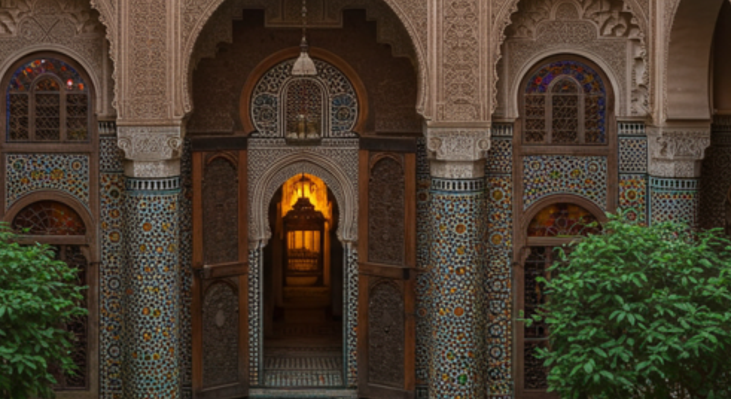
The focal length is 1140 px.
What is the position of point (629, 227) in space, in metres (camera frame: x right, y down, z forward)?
(1.46, 0.15, 6.40)

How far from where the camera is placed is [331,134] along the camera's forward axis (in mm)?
9820

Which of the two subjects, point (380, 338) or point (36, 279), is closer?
point (36, 279)

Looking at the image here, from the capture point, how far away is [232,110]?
9.64m

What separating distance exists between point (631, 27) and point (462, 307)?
2.52 meters

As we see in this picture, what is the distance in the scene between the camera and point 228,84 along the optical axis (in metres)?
9.59

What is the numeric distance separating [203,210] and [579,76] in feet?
10.7

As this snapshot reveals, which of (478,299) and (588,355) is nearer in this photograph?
(588,355)

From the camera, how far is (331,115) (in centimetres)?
983

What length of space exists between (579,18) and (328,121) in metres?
2.26

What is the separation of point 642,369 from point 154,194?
4342 millimetres

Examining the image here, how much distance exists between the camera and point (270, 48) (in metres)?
9.60

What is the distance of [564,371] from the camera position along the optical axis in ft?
19.7

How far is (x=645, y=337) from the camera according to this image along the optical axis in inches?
230

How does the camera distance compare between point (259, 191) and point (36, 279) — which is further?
point (259, 191)

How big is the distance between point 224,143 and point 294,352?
8.90 feet

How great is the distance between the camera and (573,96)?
9173 mm

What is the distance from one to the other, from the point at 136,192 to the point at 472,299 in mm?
2731

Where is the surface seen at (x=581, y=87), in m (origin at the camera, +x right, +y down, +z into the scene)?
(1.70, -0.89, 9.16)

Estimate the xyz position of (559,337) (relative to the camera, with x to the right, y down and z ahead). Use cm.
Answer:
(104, 75, 620)

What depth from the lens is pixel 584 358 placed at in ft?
19.5
